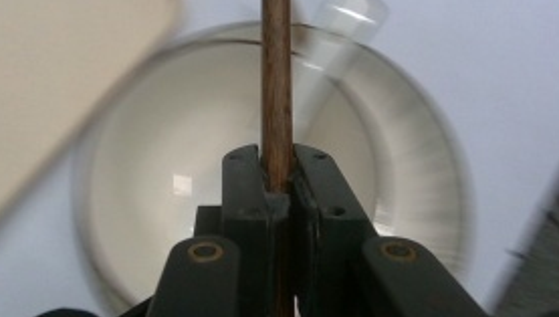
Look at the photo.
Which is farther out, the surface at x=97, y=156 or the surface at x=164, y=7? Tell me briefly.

Farther: the surface at x=164, y=7

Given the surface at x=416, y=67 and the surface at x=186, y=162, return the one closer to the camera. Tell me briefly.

Pretty sure it's the surface at x=186, y=162.

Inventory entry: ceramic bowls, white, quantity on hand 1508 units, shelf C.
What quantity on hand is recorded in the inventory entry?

The recorded quantity on hand is 1508 units.

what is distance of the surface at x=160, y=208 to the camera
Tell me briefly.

It's about 0.197 meters away.

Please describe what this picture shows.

The picture shows a dark gripper holding a slender brown wooden stick above a round, pale bowl, with a transparent object resting near the bowl's rim.

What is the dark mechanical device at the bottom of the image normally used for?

It is normally used for grasping and holding objects.

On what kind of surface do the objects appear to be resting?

The objects appear to be resting on a plain, whitish surface.

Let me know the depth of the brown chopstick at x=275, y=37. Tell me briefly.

It's about 0.100 meters away.

